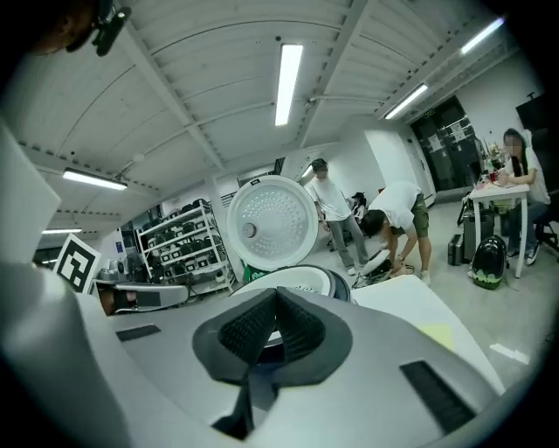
**Question:** Tell me how far it is between the surface at (353, 150) and the surface at (203, 332). Write numbers in words.
**Answer:** three hundred eighty-nine centimetres

**Question:** which one is more distant the surface at (327, 141) or the surface at (320, 179)
**Answer:** the surface at (327, 141)

**Question:** What is the distance between the camera and the surface at (294, 145)? Write numbers in words.
**Answer:** three hundred thirteen centimetres

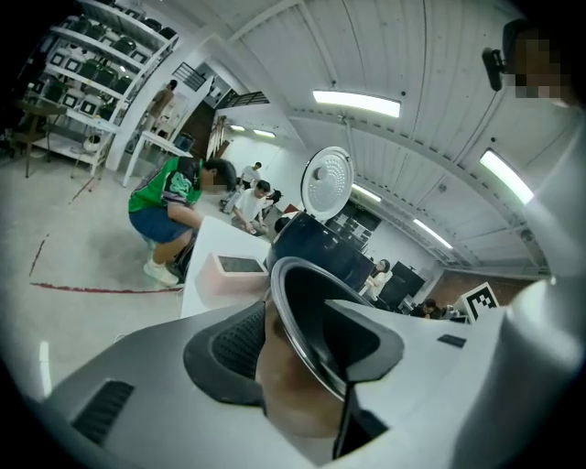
**Question:** Tell me how far it is between the surface at (396, 248) and the surface at (309, 192). Write numbers in words.
**Answer:** five hundred eleven centimetres

**Question:** which one is more distant the surface at (310, 203) or the surface at (419, 201)
**Answer:** the surface at (419, 201)

**Question:** What is the distance between the camera and the surface at (277, 169)? Write numbers in words.
**Answer:** four hundred one centimetres

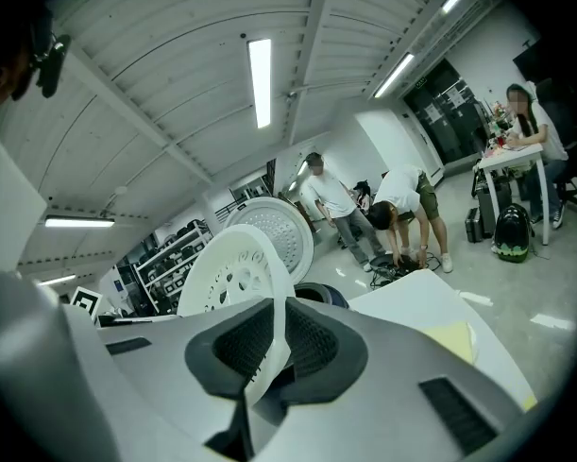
**Question:** Tell me how far it is between the surface at (162, 276) and the surface at (226, 234). Write numbers in words.
**Answer:** three hundred sixty-four centimetres

**Question:** which one is more distant the surface at (293, 220) or the surface at (207, 126)
**Answer:** the surface at (207, 126)

**Question:** What is the distance between the camera and the surface at (162, 276)? Write numbers in words.
**Answer:** two hundred forty-three centimetres

